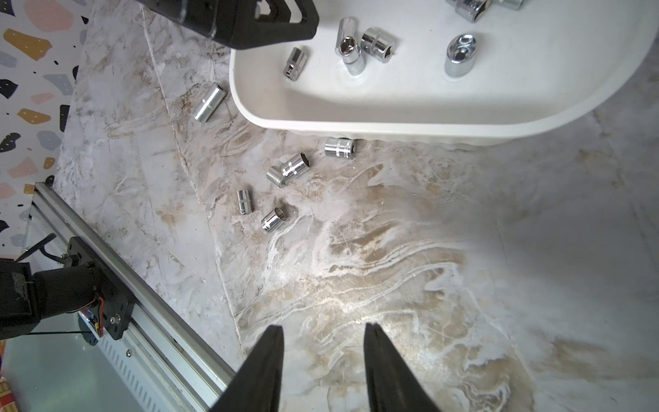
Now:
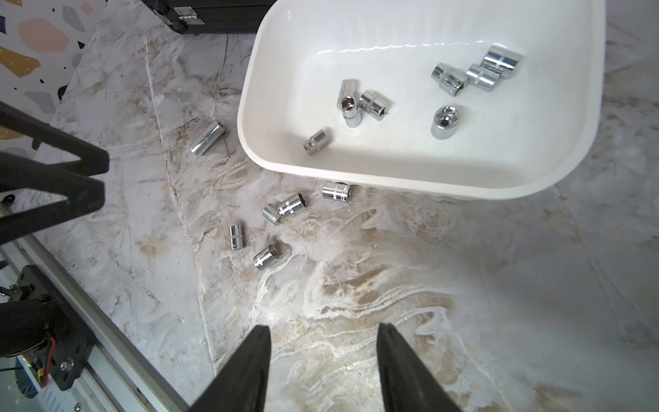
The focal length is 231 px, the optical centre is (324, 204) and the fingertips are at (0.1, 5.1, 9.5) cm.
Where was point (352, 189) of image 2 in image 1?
[356, 144]
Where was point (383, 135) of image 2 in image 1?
[390, 80]
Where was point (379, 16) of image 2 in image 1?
out of view
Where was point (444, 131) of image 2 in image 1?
[460, 66]
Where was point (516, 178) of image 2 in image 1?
[544, 111]
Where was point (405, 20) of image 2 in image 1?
out of view
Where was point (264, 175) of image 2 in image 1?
[267, 138]
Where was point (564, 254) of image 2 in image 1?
[599, 200]
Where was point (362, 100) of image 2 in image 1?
[365, 41]
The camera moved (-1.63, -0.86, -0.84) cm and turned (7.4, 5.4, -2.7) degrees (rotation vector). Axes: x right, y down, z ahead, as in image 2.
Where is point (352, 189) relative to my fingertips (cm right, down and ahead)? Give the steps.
Same point in image 1: (356, 144)
Lens distortion: small
Without the rotation = (356, 144) rotated by (-7.4, -5.4, 2.7) degrees = (336, 176)
Shift in x = 336 − 352 = -16 px
Pixels from centre = 336 − 324 = 12 px
Depth = (focal length × move right − pixels from centre × move ahead) ÷ shift = (231 × (-1.63) − 12 × (-0.84)) ÷ (-16) = (-376.53 − (-10.08)) ÷ (-16) = -366.45 ÷ (-16) = 22.9 cm
Right of the camera = (x − centre x) × depth ÷ focal length = (352 − 324) × 22.9 ÷ 231 = 2.8 cm
Down from the camera = (y − centre y) × depth ÷ focal length = (189 − 204) × 22.9 ÷ 231 = -1.5 cm
From the fingertips = (right, down, depth) − fingertips = (2.8, -1.5, 22.9) − (0.1, 5.1, 9.5) = (2.7, -6.6, 13.4) cm
Would the fingertips close on that exact spot? no
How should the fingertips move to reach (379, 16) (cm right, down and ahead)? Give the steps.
Same point in image 1: out of view, so can't triangulate
Estimated depth ≈ 21.7 cm
Right of the camera ≈ 5.1 cm
Down from the camera ≈ -16.5 cm
From the fingertips = (right, down, depth) − fingertips = (5.1, -16.5, 21.7) − (0.1, 5.1, 9.5) = (5.0, -21.6, 12.2) cm
Would the fingertips close on that exact spot? no
